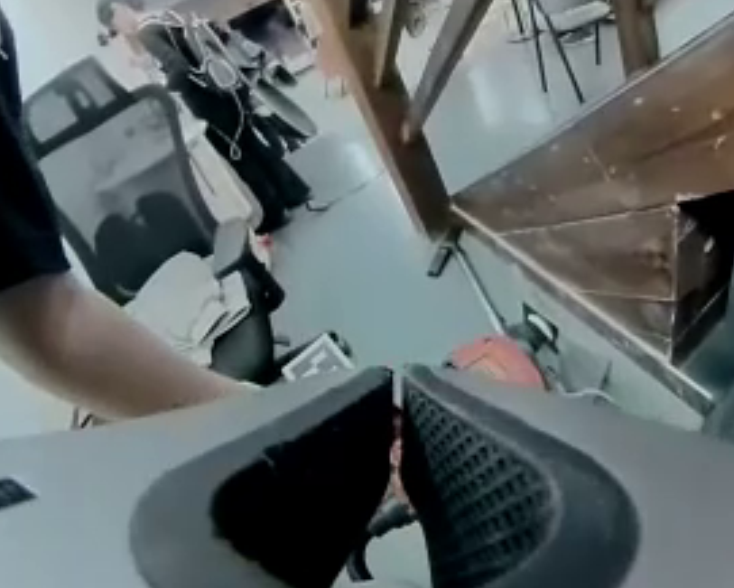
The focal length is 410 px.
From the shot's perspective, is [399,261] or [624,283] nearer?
[624,283]

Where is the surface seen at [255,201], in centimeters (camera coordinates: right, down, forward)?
(-65.3, -51.2, 229.9)

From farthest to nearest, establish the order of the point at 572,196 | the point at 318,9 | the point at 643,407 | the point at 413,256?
the point at 413,256
the point at 318,9
the point at 643,407
the point at 572,196

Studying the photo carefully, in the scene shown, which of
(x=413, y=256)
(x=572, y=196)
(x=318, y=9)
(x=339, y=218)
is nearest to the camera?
(x=572, y=196)

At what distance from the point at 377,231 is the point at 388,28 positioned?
1168 millimetres

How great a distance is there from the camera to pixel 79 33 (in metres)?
2.009

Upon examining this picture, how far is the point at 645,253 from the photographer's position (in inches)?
26.33

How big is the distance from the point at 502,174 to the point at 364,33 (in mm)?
640

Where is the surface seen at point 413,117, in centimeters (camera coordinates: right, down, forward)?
(14.0, -53.0, 115.1)

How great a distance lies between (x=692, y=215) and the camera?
0.547m

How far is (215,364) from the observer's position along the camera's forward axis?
1.006 meters

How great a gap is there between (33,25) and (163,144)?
1555 millimetres

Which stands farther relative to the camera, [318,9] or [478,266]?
[478,266]

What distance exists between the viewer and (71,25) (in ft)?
6.321

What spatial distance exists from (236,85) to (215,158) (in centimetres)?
39.5

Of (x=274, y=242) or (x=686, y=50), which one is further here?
(x=274, y=242)

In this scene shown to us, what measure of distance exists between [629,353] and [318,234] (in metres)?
1.664

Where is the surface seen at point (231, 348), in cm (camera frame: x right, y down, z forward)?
(-33.2, 14.2, 102.8)

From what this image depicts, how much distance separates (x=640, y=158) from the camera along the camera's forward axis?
0.532 m

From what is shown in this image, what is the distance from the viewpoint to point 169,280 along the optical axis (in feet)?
3.801

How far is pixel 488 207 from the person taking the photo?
129.0 centimetres

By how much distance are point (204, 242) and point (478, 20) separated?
3.271 ft

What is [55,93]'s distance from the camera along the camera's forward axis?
36.17 inches
